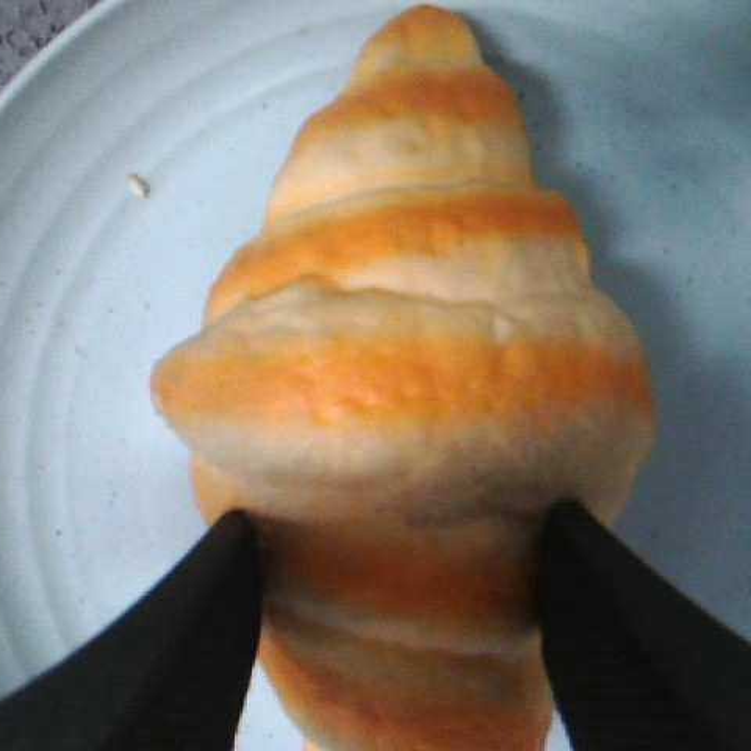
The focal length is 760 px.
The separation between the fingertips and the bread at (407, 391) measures 3.1 cm.
